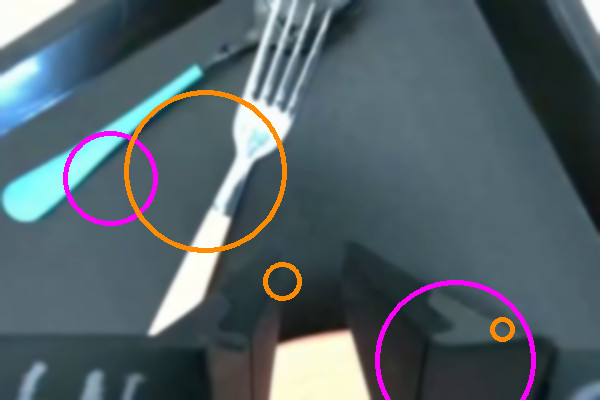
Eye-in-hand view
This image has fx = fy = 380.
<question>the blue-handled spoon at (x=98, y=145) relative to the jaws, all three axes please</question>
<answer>That's 3.5 in left, 0.6 in up and 2.8 in forward.</answer>
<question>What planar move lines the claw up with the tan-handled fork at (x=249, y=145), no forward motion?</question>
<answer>0.8 in left and 0.6 in up to line up with the tan-handled fork at (x=249, y=145).</answer>
